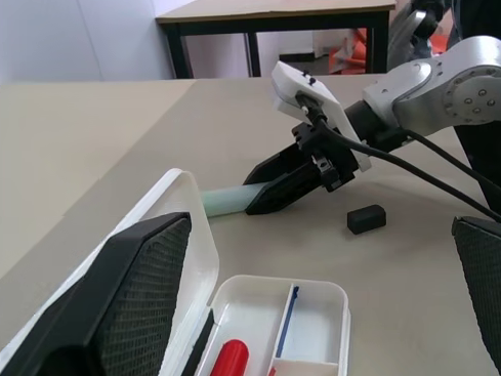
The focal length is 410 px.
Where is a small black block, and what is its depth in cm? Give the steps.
Pixel: (365, 219)
Edges: (348, 224), (385, 213)
Span in pixels = sqrt((385 - 348)**2 + (224 - 213)**2) = 39 px
Real span ~ 3.1 cm
Depth = focal length * real span / span in pixels = 410 * 3.1 / 39 = 32.6 cm
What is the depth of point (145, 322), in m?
0.07
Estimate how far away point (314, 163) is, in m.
0.33
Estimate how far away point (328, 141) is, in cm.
31.5
